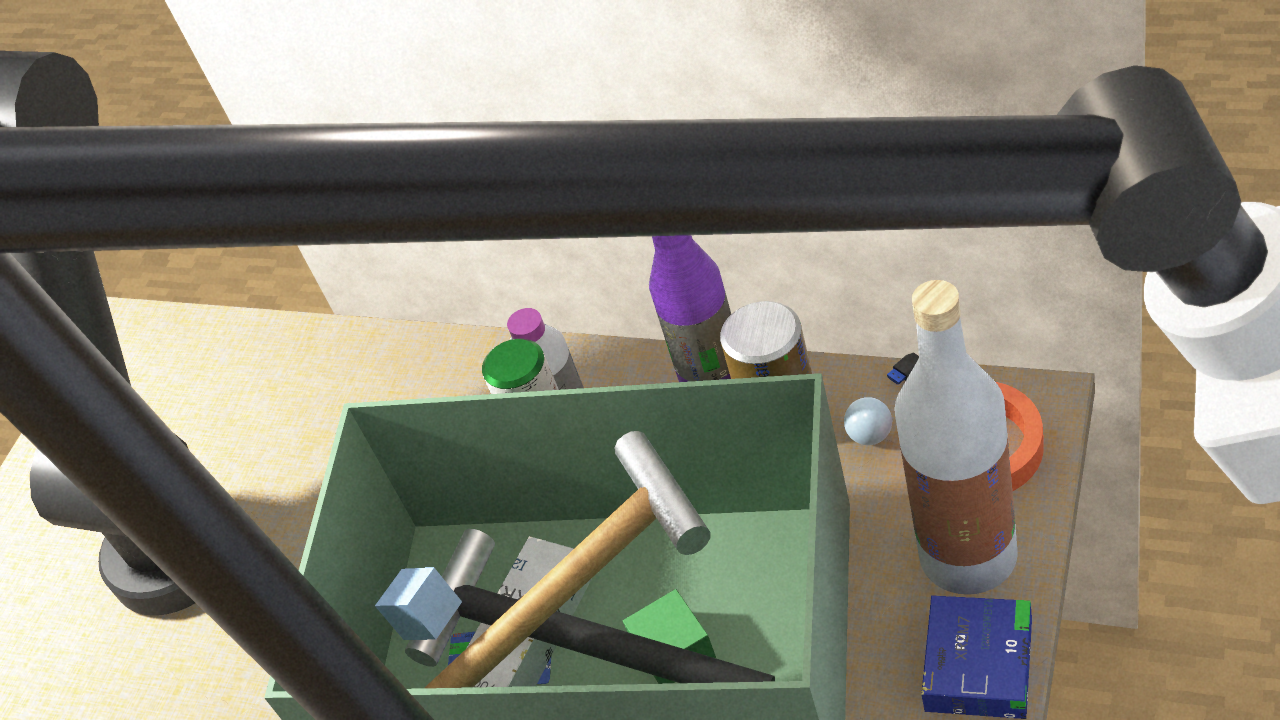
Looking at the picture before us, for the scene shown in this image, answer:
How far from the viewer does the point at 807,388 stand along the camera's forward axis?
1225 mm

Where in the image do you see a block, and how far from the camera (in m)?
[418,604], 1.216 m

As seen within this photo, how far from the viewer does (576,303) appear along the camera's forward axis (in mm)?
2005

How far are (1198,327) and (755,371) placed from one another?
2.046 feet

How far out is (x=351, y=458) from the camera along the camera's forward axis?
1300 millimetres

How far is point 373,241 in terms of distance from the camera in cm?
61.6

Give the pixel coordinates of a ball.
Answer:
[868, 421]

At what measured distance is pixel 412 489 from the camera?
1.380 m

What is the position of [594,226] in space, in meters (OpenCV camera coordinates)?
(-0.017, -0.051, 0.624)

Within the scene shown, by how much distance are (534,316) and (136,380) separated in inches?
18.60

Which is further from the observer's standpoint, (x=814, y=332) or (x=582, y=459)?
(x=814, y=332)

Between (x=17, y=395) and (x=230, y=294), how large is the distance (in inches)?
97.86

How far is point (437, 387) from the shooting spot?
1.529 metres

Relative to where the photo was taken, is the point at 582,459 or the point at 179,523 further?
the point at 582,459

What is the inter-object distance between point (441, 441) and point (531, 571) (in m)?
0.127

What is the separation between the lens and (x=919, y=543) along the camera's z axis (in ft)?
4.119

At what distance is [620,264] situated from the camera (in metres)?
1.923

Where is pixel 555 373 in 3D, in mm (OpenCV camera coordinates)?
(-72, 12, 1410)
